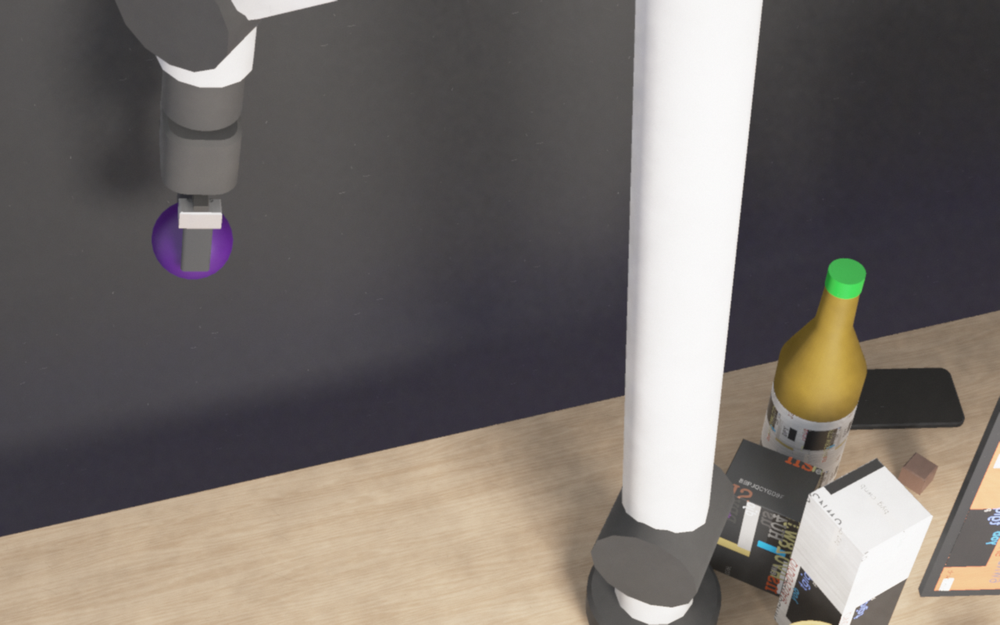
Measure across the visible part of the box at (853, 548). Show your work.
Real size ≈ 9.6 cm
Edges: (798, 532), (912, 565)
Size in pixels = √((912 - 798)² + (565 - 532)²) = 119 px
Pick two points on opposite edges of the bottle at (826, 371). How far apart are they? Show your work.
Real size ≈ 7.4 cm
Edges: (779, 357), (863, 382)
Size in pixels = √((863 - 779)² + (382 - 357)²) = 88 px
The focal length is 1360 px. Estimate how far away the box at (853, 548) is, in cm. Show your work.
Distance = focal length × real size / size in pixels = 1360 × 9.6 / 119 = 109.7 cm
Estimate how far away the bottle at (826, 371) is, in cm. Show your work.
Distance = focal length × real size / size in pixels = 1360 × 7.4 / 88 = 114.4 cm
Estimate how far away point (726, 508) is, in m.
1.13
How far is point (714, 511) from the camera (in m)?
1.11
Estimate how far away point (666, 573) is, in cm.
108.9
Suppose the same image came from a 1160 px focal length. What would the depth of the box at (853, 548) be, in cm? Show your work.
Distance = focal length × real size / size in pixels = 1160 × 9.6 / 119 = 93.6 cm
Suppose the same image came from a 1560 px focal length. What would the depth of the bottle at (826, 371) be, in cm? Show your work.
Distance = focal length × real size / size in pixels = 1560 × 7.4 / 88 = 131.2 cm
